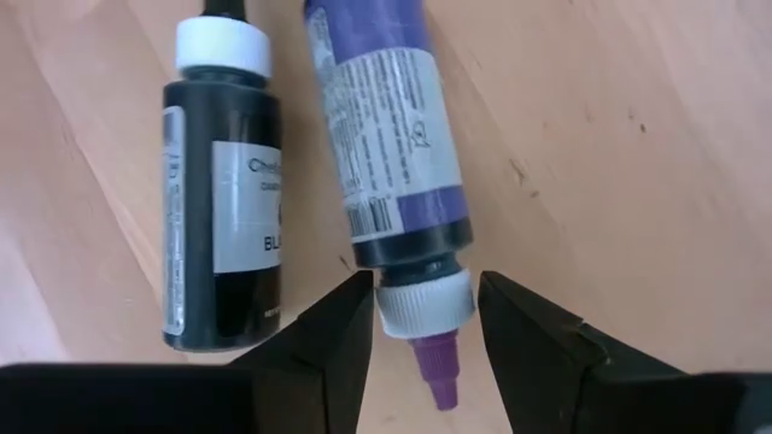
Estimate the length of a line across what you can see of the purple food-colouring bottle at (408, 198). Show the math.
Physical size ≈ 3.2 cm
Edge pixels: (346, 212), (463, 187)
Apparent size = √((463 − 346)² + (212 − 187)²) = 120 px
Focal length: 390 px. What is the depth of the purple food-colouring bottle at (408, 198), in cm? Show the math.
Distance from the camera = focal length × physical size ÷ apparent size = 390 × 3.2 ÷ 120 = 10.4 cm
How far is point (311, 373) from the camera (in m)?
0.054
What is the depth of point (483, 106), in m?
0.127
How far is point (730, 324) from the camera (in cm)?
11.8
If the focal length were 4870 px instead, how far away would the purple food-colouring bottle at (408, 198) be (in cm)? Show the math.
Distance from the camera = focal length × physical size ÷ apparent size = 4870 × 3.2 ÷ 120 = 129.9 cm
